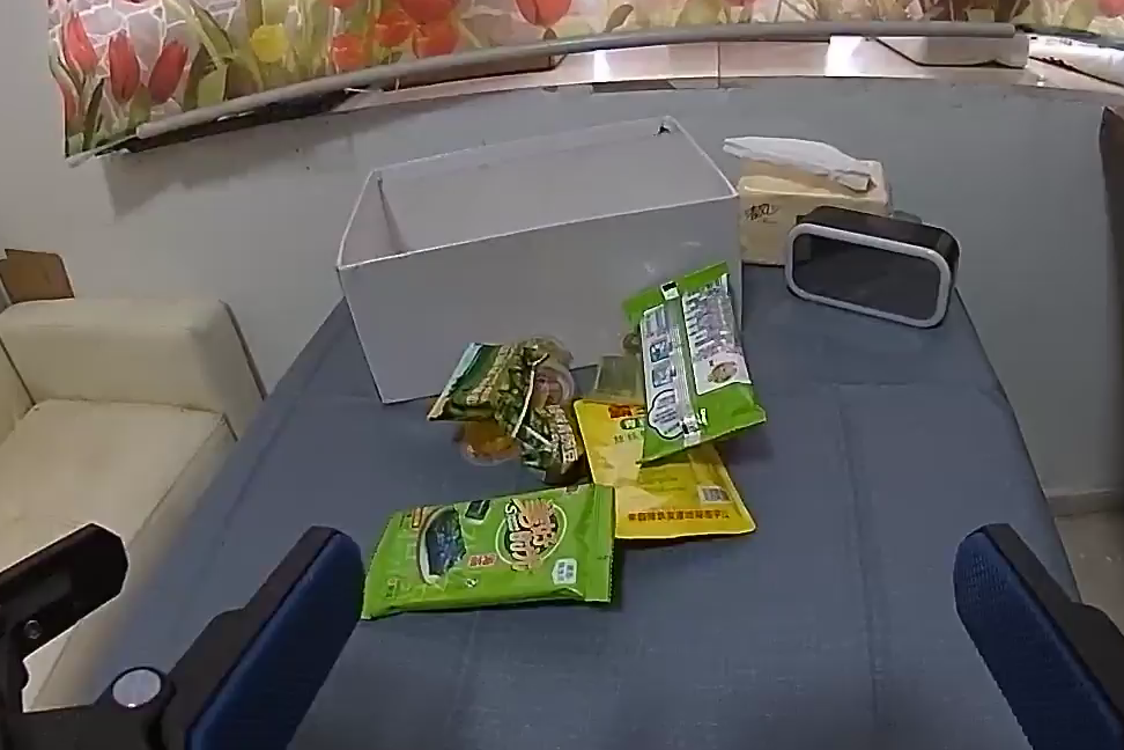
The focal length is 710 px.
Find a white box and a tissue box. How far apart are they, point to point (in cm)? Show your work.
White box: at (515, 241), depth ≈ 46.8 cm
Tissue box: at (771, 193), depth ≈ 60.2 cm
Difference across the image ≈ 20.3 cm
Depth difference = 60.2 − 46.8 = 13.4 cm
Distance = √(difference across the image² + depth difference²) = √(20.3² + 13.4²) = 24.3 cm
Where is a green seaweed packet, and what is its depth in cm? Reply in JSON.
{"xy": [695, 370], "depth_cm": 43.5}
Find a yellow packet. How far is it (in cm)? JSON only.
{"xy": [681, 497], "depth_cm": 40.3}
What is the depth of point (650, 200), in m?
0.687
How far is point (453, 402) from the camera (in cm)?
44.0
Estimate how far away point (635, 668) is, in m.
0.327
